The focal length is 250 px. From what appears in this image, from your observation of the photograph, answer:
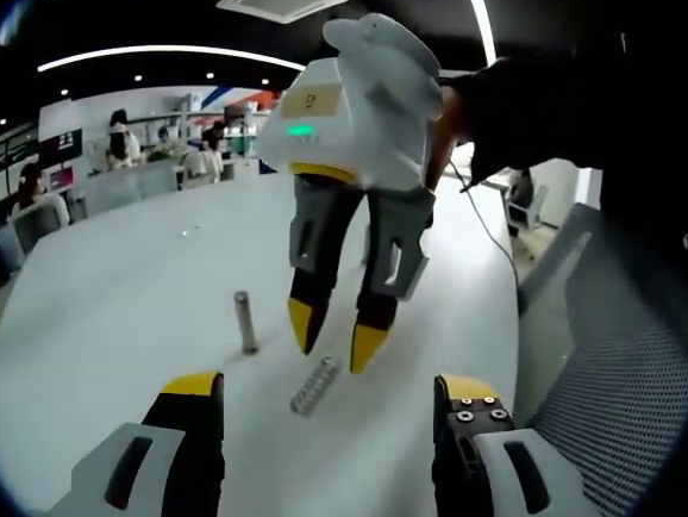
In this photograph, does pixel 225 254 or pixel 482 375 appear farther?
pixel 225 254

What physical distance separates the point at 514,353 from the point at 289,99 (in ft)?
0.933

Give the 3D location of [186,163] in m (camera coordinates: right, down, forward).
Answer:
(-1.715, -1.043, 2.235)

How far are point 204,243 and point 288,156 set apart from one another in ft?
1.283

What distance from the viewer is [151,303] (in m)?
0.234

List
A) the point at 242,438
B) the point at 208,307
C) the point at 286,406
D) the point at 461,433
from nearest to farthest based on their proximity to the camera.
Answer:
the point at 461,433, the point at 242,438, the point at 286,406, the point at 208,307

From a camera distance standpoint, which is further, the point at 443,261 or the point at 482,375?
the point at 443,261

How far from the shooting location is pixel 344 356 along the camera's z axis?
0.205 m

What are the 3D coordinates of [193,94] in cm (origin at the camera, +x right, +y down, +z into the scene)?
(-284.3, -314.9, 343.8)

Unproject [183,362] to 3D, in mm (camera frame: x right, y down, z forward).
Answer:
(-137, 90, 172)

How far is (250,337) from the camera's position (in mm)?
189

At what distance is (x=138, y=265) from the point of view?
1.027 ft

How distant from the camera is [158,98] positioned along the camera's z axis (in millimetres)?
3003

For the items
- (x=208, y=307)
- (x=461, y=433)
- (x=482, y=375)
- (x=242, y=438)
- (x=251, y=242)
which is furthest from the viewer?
(x=251, y=242)

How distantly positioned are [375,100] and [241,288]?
0.267 meters

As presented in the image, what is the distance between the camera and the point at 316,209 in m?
0.155

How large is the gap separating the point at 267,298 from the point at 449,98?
10.36 inches

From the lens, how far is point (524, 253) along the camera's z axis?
8.971 feet

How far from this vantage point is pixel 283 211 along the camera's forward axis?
61.7 cm

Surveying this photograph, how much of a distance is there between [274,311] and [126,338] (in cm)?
16.8

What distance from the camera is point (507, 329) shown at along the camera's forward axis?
242 mm

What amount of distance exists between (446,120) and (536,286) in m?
0.295

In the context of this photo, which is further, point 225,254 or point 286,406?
point 225,254
